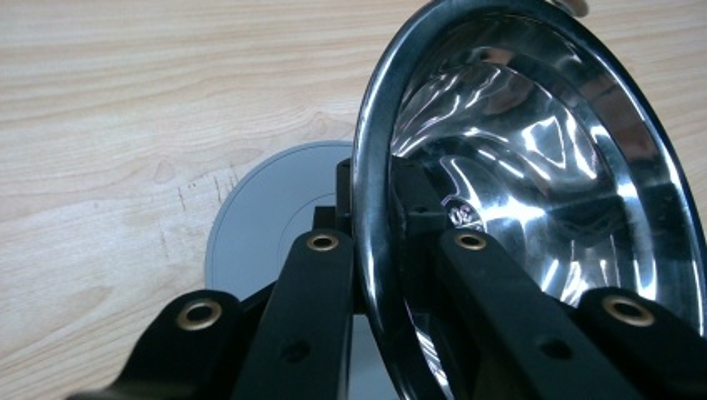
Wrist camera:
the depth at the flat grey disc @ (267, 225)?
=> 21.2 cm
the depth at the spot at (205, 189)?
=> 21.7 cm
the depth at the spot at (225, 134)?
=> 23.5 cm
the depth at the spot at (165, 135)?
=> 22.5 cm
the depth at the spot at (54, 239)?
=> 18.8 cm
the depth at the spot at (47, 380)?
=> 16.5 cm
